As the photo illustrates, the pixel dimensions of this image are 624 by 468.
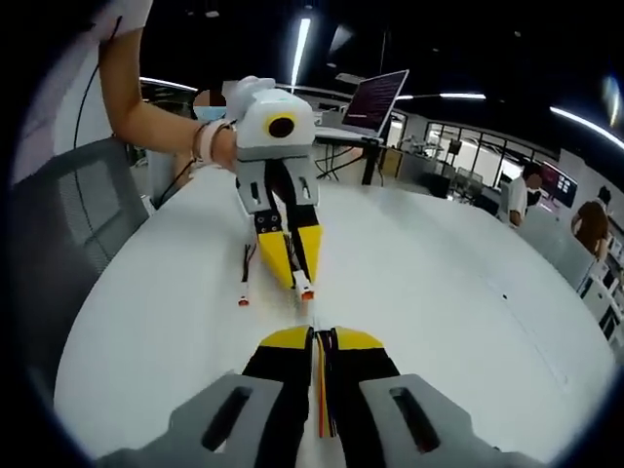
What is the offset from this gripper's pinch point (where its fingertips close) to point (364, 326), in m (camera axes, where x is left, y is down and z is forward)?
(-0.031, 0.028, 0.050)

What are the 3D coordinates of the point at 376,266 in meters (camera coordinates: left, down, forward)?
(-0.076, 0.038, 0.263)

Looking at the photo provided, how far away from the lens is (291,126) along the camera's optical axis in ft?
0.530

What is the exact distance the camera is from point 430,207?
568mm

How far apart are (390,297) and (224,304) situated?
174 millimetres

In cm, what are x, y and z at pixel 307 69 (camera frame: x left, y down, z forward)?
(27.7, -399.9, 368.2)

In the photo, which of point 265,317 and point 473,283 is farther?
point 473,283

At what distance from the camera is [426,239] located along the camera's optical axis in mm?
361

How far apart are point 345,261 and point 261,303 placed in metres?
0.124

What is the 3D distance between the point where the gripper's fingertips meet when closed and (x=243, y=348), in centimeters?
8.0

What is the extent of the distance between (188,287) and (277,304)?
0.097 m

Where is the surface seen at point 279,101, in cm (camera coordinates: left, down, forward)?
(3.4, -11.6, 14.6)

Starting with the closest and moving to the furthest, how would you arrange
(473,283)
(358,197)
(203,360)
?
(203,360)
(473,283)
(358,197)

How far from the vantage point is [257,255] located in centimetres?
24.5

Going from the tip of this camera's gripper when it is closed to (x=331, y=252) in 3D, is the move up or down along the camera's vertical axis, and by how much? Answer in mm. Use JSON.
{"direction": "up", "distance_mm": 36}

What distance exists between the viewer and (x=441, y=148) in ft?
14.986

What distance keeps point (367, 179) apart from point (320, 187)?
0.994ft

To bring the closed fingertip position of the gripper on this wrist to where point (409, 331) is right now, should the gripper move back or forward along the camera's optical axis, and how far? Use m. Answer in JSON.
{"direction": "forward", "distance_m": 0.047}

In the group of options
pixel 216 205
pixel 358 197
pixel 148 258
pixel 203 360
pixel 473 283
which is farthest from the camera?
pixel 358 197

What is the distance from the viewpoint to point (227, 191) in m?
0.416

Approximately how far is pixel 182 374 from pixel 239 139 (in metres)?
0.206

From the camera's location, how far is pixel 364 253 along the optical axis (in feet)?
0.934

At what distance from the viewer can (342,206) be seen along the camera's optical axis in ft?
1.425

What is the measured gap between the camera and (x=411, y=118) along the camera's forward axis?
4870mm

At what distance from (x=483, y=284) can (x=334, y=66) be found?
5.040 m
